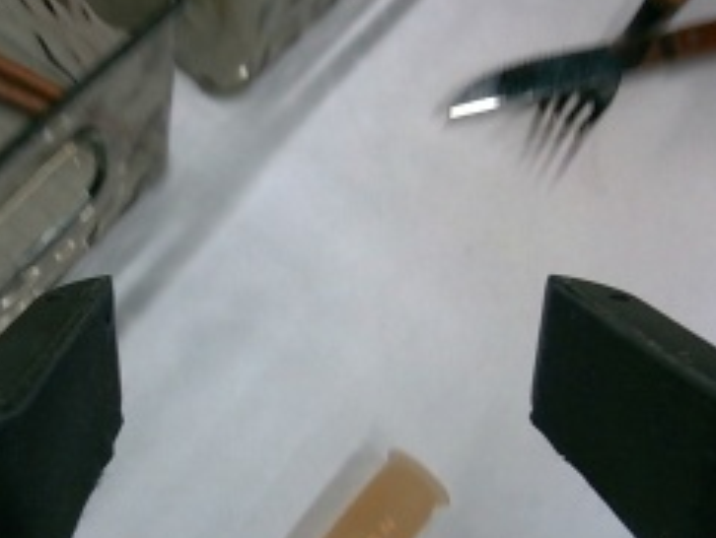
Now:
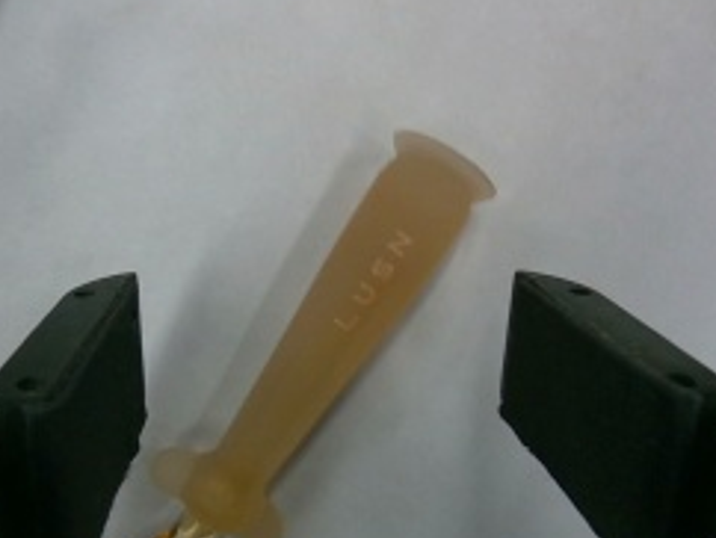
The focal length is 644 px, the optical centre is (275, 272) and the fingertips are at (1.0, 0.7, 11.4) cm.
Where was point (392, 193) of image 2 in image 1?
[383, 489]
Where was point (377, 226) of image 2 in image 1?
[372, 510]
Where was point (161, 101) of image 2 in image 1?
[240, 390]
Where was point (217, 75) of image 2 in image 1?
[280, 381]
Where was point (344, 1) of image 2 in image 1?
[369, 353]
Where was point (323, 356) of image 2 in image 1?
out of view
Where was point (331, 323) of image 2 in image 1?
out of view
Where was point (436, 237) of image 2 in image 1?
[409, 527]
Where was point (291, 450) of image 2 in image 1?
out of view
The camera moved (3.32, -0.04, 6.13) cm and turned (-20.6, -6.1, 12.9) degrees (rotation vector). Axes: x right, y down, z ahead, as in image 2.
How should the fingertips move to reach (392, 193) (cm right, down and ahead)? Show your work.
Match in image 1: (383, 489)
Lens distortion: small
Without the rotation = (383, 489) rotated by (20.6, 6.1, -12.9) degrees = (468, 218)
Parallax in x = 468 - 392 = 76 px
Pixels from centre = 468 - 275 = 193 px
Depth = (focal length * move right - pixels from centre * move ahead) / parallax = (644 * 3.32 - 193 * 6.13) / 76 = (2138.08 - 1183.09) / 76 = 954.99 / 76 = 12.6 cm
Right of the camera = (x - centre x) * depth / focal length = (392 - 275) * 12.6 / 644 = 2.3 cm
Down from the camera = (y - centre y) * depth / focal length = (193 - 272) * 12.6 / 644 = -1.5 cm
From the fingertips = (right, down, depth) - fingertips = (2.3, -1.5, 12.6) - (1.0, 0.7, 11.4) = (1.3, -2.2, 1.2) cm
Would closing now pinch that exact spot? no
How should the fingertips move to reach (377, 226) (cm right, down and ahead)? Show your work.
Match in image 1: (372, 510)
Lens distortion: small
Without the rotation = (372, 510) rotated by (20.6, 6.1, -12.9) degrees = (460, 239)
Parallax in x = 460 - 377 = 83 px
Pixels from centre = 460 - 275 = 185 px
Depth = (focal length * move right - pixels from centre * move ahead) / parallax = (644 * 3.32 - 185 * 6.13) / 83 = (2138.08 - 1134.05) / 83 = 1004.03 / 83 = 12.1 cm
Right of the camera = (x - centre x) * depth / focal length = (377 - 275) * 12.1 / 644 = 1.9 cm
Down from the camera = (y - centre y) * depth / focal length = (226 - 272) * 12.1 / 644 = -0.9 cm
From the fingertips = (right, down, depth) - fingertips = (1.9, -0.9, 12.1) - (1.0, 0.7, 11.4) = (0.9, -1.6, 0.7) cm
Would closing now pinch that exact spot? maybe
